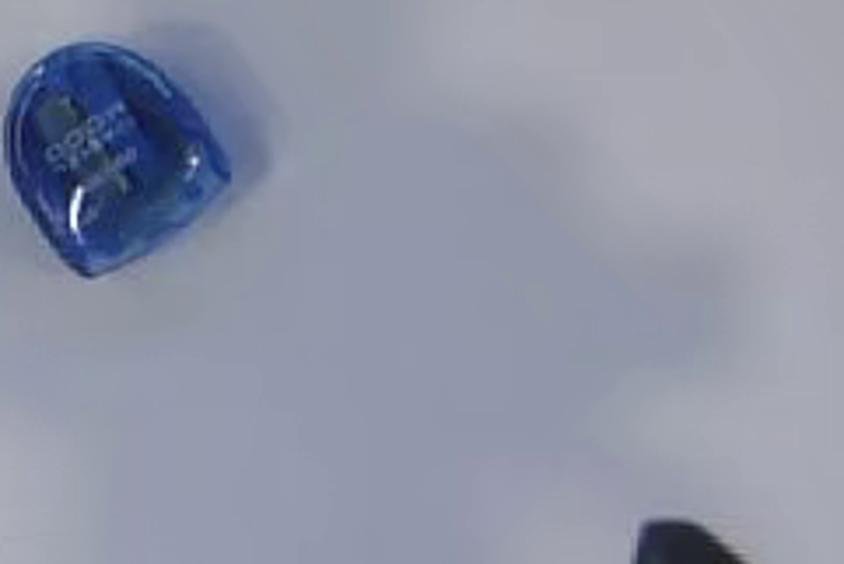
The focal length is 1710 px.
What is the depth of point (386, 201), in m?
0.323
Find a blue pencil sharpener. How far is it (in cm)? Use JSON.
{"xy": [117, 162], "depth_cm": 31.6}
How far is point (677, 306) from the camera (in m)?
0.309
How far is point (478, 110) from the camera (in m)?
0.322
